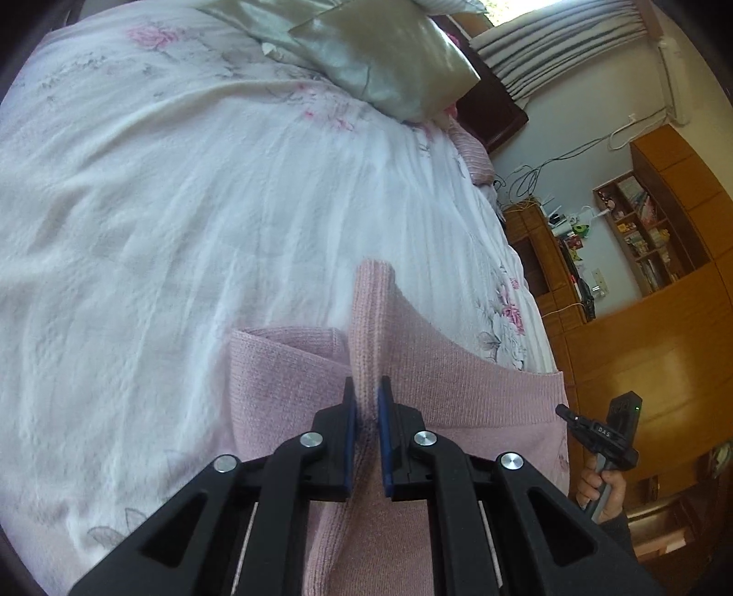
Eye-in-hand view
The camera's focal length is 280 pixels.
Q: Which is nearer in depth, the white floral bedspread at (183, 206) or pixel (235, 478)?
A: Pixel (235, 478)
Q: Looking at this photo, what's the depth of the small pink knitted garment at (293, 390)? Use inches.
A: ~6.4 inches
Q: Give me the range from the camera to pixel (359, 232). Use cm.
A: ~30.0 centimeters
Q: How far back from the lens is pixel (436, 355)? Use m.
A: ~0.186 meters
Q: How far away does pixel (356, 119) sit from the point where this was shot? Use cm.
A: ~41.4 centimeters
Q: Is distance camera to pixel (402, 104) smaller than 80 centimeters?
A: Yes
